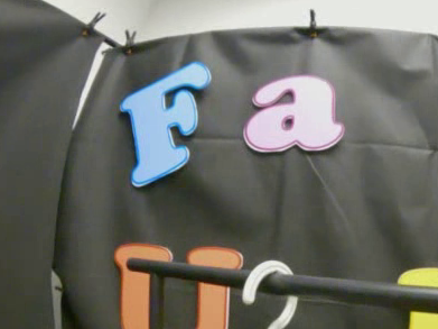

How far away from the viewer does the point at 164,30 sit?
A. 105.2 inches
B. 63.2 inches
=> B.
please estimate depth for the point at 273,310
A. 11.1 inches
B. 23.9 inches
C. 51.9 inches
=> B.
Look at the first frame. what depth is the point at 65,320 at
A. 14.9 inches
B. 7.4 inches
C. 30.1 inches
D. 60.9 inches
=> C.
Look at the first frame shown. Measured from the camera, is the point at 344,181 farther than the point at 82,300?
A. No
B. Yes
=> A.
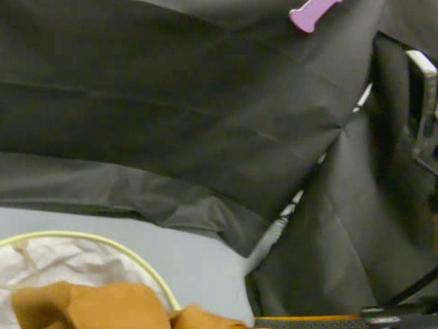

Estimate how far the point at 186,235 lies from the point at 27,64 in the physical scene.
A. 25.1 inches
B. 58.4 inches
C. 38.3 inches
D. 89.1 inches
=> C.
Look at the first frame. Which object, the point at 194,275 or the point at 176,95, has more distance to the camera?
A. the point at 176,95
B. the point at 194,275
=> A.
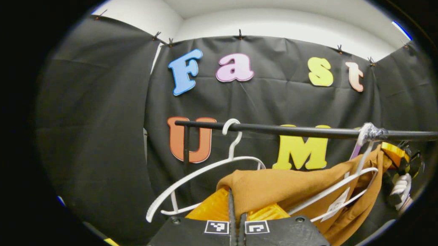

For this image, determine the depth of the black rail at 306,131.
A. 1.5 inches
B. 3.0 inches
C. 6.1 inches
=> C.
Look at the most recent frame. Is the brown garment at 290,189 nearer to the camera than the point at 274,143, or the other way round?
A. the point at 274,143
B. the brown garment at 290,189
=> B.
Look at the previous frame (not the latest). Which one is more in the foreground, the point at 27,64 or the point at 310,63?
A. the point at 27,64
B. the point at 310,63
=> A.
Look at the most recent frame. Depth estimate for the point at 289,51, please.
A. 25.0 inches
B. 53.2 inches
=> A.
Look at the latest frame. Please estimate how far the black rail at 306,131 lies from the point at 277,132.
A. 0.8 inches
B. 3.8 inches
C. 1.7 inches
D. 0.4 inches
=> C.
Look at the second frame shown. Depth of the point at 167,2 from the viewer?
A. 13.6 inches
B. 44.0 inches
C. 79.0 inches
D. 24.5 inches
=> D.
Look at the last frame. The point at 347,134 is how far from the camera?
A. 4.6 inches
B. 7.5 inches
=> A.
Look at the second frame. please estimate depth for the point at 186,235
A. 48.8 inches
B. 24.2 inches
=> A.
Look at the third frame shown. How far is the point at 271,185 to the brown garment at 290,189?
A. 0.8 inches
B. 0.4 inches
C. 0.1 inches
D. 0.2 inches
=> A.
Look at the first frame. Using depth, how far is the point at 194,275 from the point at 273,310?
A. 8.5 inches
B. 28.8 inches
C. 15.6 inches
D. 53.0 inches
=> C.
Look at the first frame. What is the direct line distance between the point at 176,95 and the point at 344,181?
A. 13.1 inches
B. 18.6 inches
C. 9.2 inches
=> B.
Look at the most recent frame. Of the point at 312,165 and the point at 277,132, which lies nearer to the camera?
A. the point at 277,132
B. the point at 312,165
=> A.
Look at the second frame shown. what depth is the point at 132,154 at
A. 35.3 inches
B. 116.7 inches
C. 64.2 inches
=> A.
